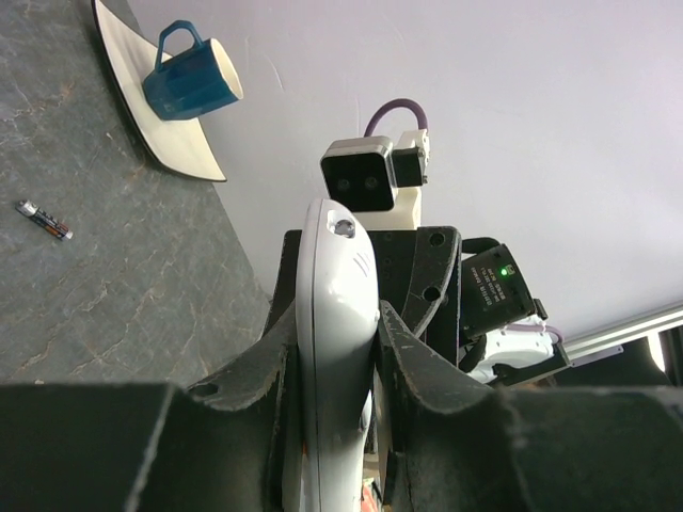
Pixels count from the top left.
Operator: pixel 354,212 or pixel 567,57 nearer to camera
Answer in a sentence.
Robot: Pixel 354,212 is nearer.
Operator: Could you estimate how far pixel 602,38 is from the camera? Tell me briefly.
Robot: Roughly 660 mm from the viewpoint.
Operator: Can you estimate how far pixel 147,44 is from pixel 567,57? Tell me briefly.
Robot: Somewhere around 649 mm.
